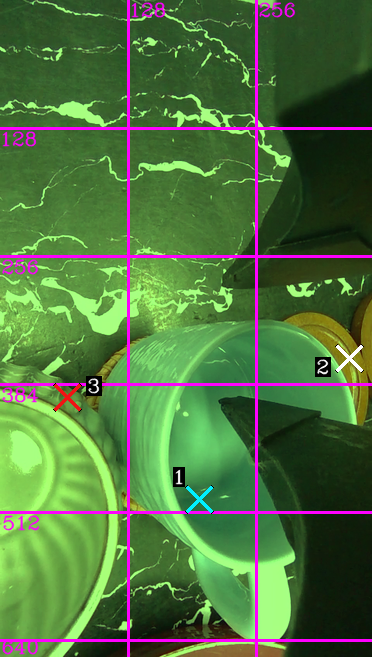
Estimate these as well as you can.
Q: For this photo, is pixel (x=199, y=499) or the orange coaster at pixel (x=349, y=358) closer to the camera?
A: pixel (x=199, y=499)
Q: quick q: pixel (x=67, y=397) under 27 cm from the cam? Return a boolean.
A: true
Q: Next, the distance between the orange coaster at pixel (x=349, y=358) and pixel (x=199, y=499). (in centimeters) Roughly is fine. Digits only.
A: 17
